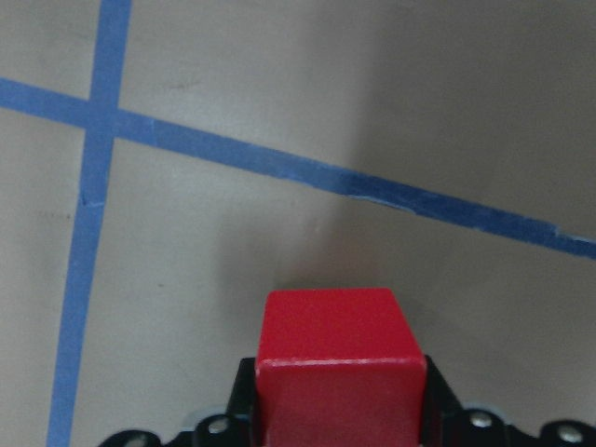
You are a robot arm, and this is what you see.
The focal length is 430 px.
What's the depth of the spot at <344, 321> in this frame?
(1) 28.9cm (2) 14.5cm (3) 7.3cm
(2)
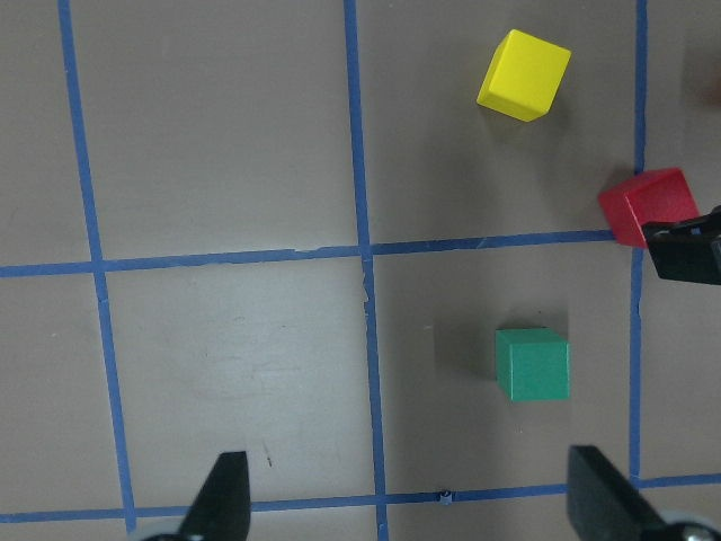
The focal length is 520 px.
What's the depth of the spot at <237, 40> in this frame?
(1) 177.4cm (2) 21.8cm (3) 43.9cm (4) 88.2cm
(3)
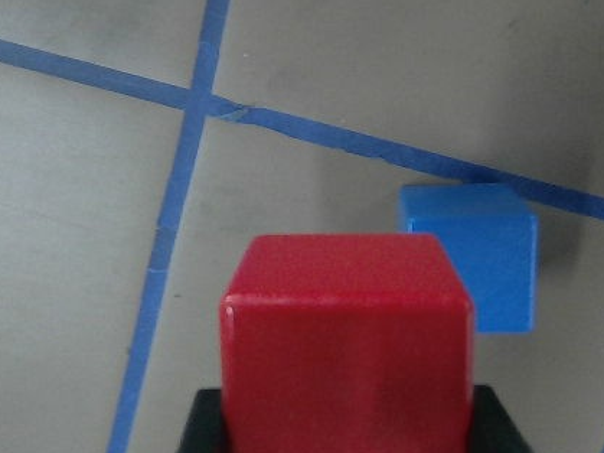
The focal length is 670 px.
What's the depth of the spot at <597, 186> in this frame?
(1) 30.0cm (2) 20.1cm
(1)
